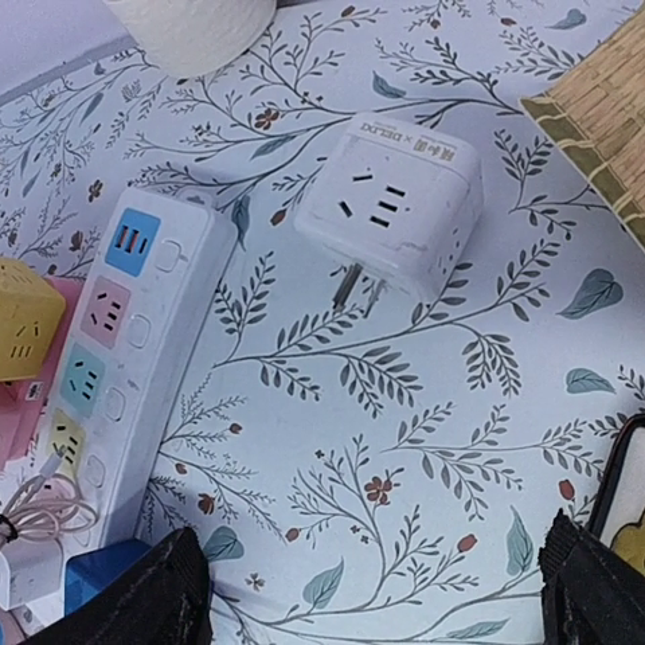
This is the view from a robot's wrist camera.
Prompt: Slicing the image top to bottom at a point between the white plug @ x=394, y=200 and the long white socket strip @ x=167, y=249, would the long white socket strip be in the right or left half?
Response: left

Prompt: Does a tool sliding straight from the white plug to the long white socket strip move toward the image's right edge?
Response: no

